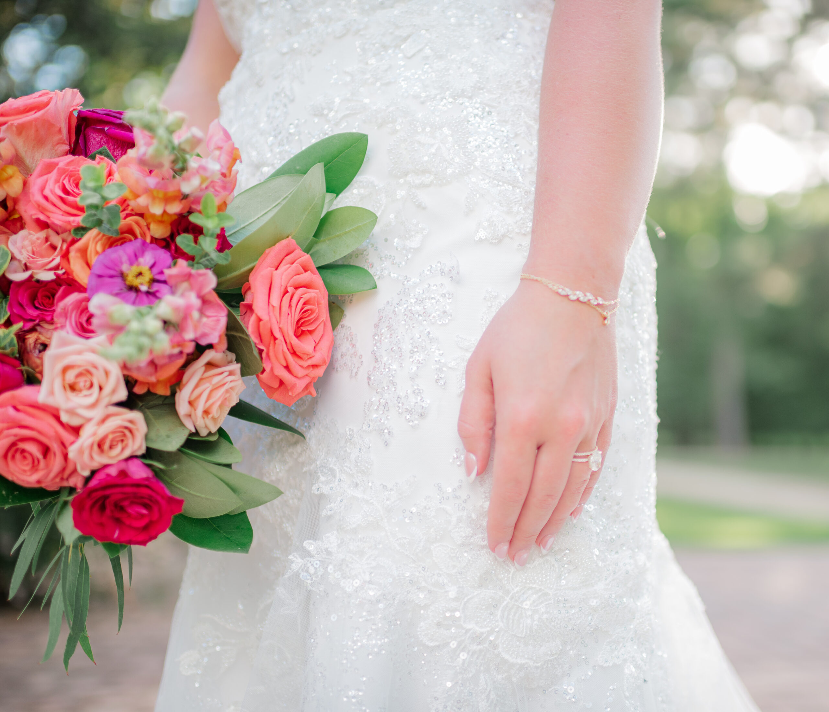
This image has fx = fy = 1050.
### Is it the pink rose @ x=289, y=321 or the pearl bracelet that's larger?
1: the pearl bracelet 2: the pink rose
2

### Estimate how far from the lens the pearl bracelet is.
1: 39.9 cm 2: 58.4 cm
2

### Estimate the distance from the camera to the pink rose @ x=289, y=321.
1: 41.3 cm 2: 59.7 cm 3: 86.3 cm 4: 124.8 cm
2

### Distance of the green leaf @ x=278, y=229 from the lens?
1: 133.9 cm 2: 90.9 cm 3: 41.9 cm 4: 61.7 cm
4

